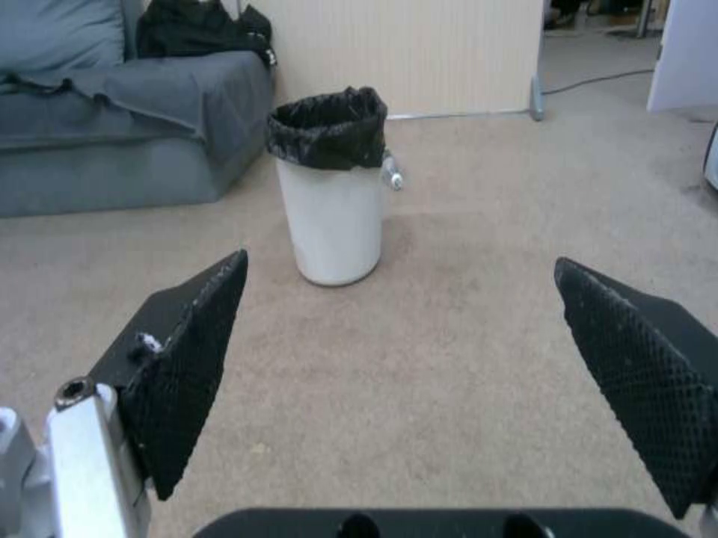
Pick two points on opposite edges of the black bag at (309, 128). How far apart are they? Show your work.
Real span: about 21.4 cm
Opposite edges: (267, 128), (383, 128)
Apparent span = 383 - 267 = 116 px
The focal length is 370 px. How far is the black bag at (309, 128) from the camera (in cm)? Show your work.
Distance = focal length * real span / apparent span = 370 * 21.4 / 116 = 68.3 cm
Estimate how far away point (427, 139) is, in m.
1.429
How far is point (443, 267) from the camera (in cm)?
78.8
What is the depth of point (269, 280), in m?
0.814
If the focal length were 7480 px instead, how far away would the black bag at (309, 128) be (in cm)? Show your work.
Distance = focal length * real span / apparent span = 7480 * 21.4 / 116 = 1379.9 cm
